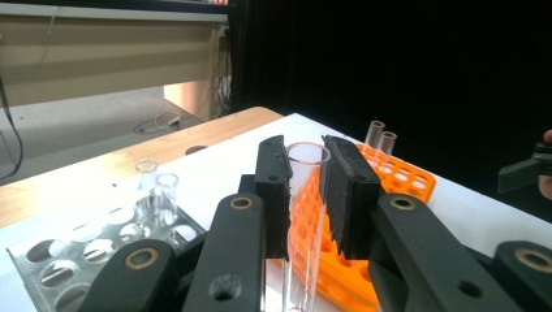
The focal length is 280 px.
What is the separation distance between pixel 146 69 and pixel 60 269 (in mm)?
1539

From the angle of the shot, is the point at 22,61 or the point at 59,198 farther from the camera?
the point at 22,61

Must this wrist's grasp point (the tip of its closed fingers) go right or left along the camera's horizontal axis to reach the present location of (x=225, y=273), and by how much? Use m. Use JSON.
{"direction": "left", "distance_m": 0.019}

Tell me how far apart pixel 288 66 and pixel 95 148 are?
1142 millimetres

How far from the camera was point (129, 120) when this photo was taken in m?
1.877

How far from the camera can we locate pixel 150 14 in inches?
52.68

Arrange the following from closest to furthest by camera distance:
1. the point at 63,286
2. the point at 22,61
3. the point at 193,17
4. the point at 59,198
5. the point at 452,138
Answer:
the point at 63,286 < the point at 59,198 < the point at 452,138 < the point at 22,61 < the point at 193,17

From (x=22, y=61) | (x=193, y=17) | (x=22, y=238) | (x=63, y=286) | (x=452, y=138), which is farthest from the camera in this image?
(x=193, y=17)

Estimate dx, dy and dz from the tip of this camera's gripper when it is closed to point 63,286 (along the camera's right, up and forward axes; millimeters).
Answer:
(-133, -74, 50)

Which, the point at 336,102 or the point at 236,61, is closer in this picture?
the point at 336,102

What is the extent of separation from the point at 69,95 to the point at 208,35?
0.797 metres

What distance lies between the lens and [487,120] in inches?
35.67

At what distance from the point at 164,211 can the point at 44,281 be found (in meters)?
0.081

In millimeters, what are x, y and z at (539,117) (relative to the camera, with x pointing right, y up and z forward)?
(778, 113, 827)

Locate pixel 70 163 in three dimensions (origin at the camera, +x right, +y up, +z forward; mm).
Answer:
(-1030, -36, 1410)

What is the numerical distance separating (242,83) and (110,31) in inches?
25.52

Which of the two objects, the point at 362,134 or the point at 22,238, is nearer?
the point at 22,238

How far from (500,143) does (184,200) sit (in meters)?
1.009

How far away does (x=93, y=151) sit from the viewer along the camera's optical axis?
152.7cm

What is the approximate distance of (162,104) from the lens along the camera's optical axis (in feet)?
6.935

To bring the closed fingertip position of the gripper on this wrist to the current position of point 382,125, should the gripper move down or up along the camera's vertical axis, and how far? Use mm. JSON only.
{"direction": "up", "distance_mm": 38}

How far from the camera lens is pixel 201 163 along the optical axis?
414 mm

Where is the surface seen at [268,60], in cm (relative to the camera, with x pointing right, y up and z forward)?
(-3.4, 47.3, 139.7)

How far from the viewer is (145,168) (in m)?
0.206

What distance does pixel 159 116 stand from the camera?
6.379 ft

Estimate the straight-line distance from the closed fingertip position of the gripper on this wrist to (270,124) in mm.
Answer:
454

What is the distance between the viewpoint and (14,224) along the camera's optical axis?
279 mm
